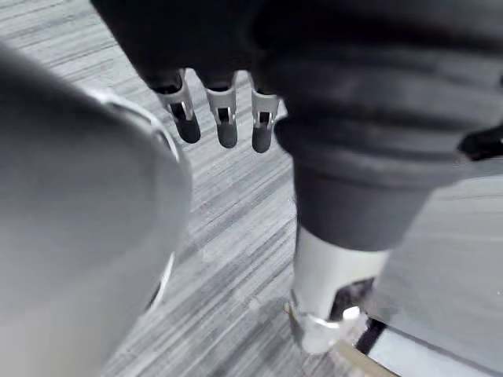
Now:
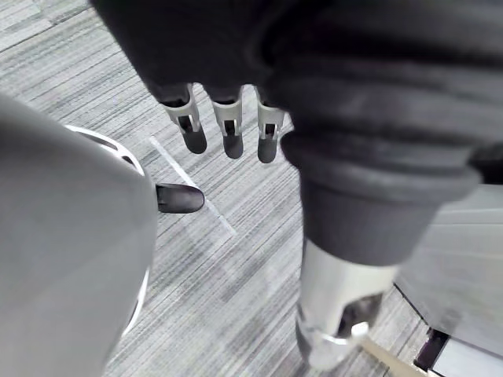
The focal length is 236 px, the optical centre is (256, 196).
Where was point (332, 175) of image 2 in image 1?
on the gripper
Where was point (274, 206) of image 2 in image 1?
[236, 182]
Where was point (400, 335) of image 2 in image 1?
hidden
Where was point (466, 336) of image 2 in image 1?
[400, 325]
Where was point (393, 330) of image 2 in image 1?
hidden
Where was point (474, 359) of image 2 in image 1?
[405, 347]
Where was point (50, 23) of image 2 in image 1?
out of view
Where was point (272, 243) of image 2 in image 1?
[229, 218]
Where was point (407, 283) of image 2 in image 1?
hidden
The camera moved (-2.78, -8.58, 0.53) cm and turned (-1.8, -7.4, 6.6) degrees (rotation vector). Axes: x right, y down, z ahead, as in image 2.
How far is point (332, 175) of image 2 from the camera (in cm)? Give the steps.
In image 1: it moves with the camera, so can't triangulate
Estimated depth ≈ 5.0 cm
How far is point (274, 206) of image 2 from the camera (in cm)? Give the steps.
In image 1: (236, 182)
Lens distortion: small
Without the rotation = (236, 182) rotated by (1.8, 7.4, -6.6) degrees = (265, 175)
Disparity in y = 175 - 206 = -31 px
Pixels from centre = 175 - 196 = -21 px
Depth = (focal length × move down - pixels from centre × move ahead) / disparity = (236 × (-8.58) - (-21) × 0.53) / (-31) = (-2024.88 - (-11.13)) / (-31) = -2013.75 / (-31) = 65.0 cm
